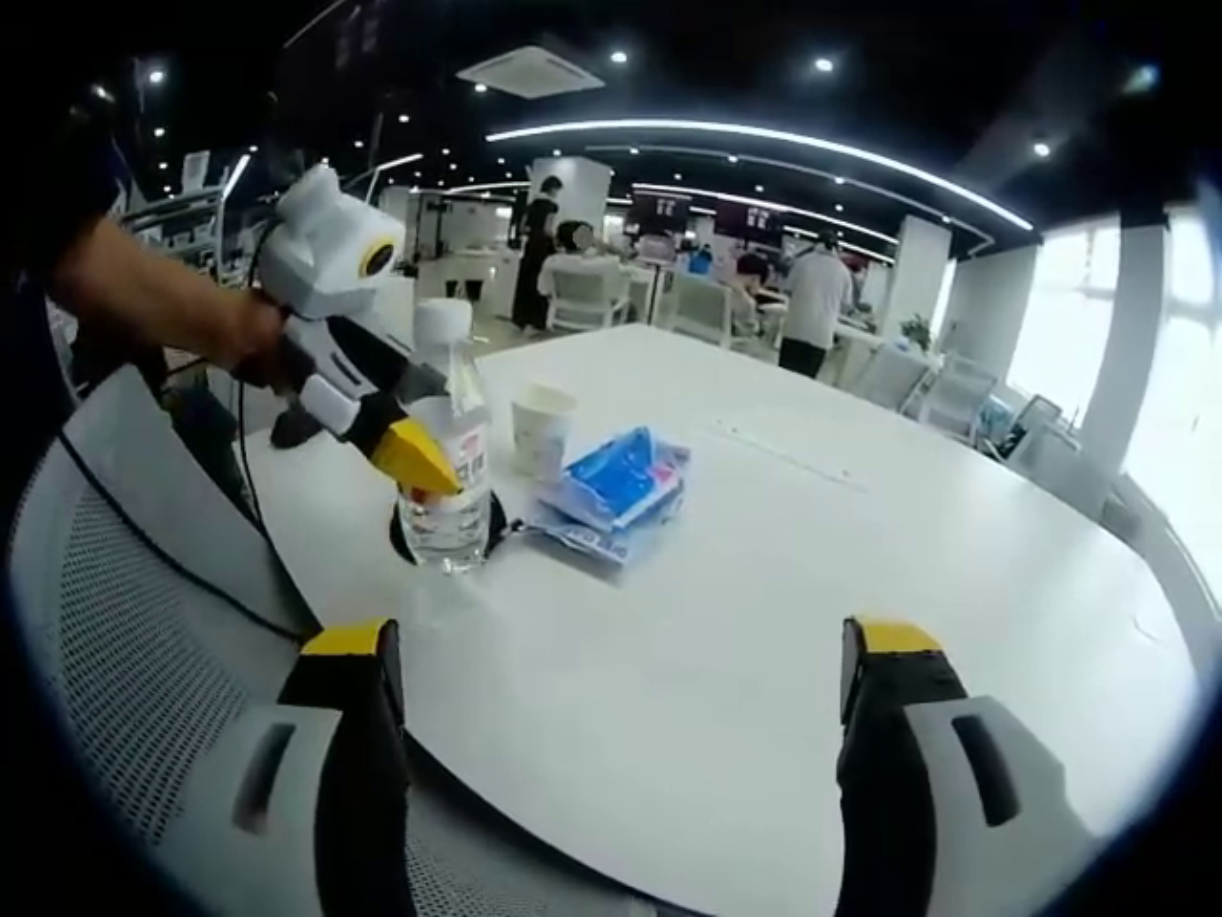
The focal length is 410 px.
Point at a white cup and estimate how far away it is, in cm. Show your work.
Pixel: (545, 409)
Endpoints: (528, 475), (548, 387)
Apparent size = √((548 - 528)² + (475 - 387)²) = 90 px
Actual size ≈ 10.0 cm
Depth = focal length · actual size / apparent size = 410 · 10.0 / 90 = 45.6 cm
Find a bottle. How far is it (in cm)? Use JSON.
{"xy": [440, 390], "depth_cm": 19.9}
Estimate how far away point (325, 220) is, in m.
0.140
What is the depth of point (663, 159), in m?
4.789
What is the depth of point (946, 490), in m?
0.576
